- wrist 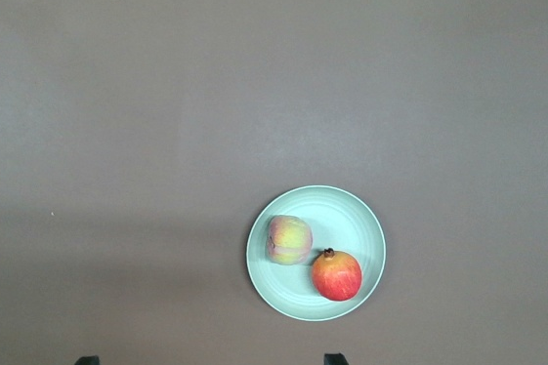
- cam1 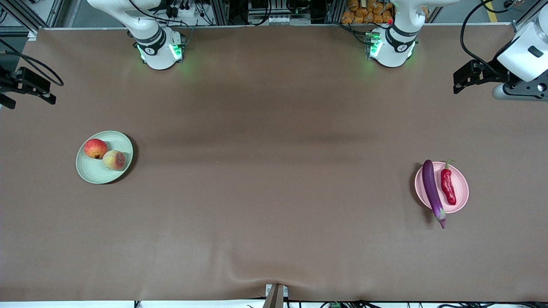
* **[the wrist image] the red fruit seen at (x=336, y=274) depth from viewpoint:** 57.9 centimetres
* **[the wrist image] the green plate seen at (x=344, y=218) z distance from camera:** 62.9 centimetres
